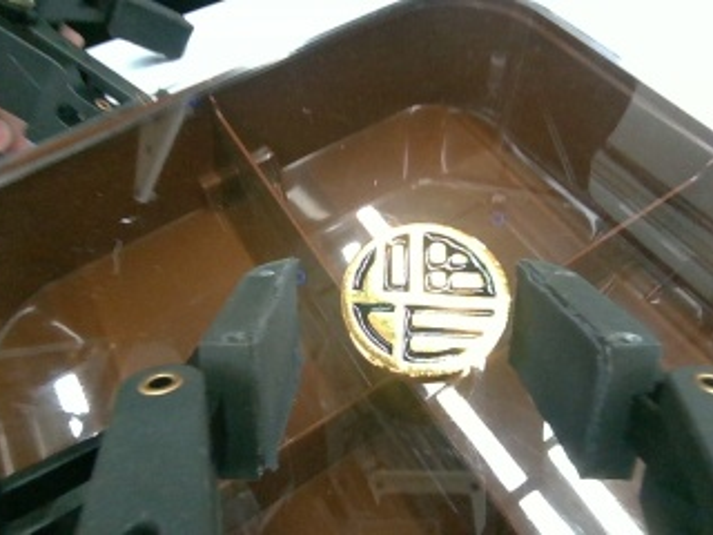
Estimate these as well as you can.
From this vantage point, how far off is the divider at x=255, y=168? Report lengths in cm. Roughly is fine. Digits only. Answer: 17
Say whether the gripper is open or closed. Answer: The gripper is open, with a clear gap between its two jaws.
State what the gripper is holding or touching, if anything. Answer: The gripper doesn't appear to be holding anything.
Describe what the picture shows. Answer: Two dark gripper jaws reach over a shiny, translucent brown tray split into compartments, with a round gold piece bearing a black pattern between them.
